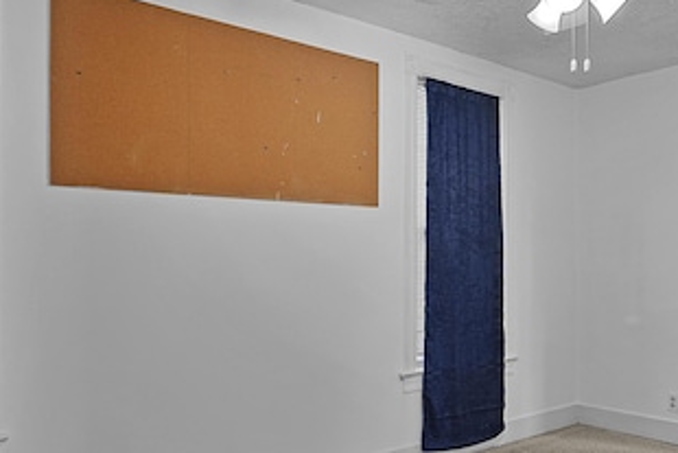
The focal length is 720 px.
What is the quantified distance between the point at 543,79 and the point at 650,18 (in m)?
1.33

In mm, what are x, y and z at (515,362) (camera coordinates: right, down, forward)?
(1211, 929, 4759)

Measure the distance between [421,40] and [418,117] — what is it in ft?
1.49

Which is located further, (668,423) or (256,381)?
(668,423)

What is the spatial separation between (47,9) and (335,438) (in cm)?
242

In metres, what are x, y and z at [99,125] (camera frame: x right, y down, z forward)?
(-0.97, -0.41, 3.15)

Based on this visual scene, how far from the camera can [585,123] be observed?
523 cm

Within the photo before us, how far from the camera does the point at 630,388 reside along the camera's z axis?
481 centimetres

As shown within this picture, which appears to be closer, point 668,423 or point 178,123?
point 178,123

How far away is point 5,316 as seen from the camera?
2909 mm

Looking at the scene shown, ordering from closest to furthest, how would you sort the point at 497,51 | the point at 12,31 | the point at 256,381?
the point at 12,31 < the point at 256,381 < the point at 497,51

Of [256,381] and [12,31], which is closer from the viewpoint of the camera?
[12,31]

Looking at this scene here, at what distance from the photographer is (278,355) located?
361cm

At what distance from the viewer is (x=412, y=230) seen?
4219 millimetres

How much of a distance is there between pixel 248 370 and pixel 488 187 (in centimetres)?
204

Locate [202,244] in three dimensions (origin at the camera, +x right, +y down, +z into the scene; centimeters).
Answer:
(-61, 8, 339)

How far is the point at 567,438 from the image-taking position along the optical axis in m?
4.73

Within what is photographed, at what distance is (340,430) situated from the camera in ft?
12.6

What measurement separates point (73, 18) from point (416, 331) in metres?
2.39

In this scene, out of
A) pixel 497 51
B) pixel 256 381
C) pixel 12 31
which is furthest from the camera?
pixel 497 51

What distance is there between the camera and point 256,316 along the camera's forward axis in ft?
11.6

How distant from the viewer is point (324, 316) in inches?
150

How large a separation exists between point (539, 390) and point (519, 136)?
1.80 metres
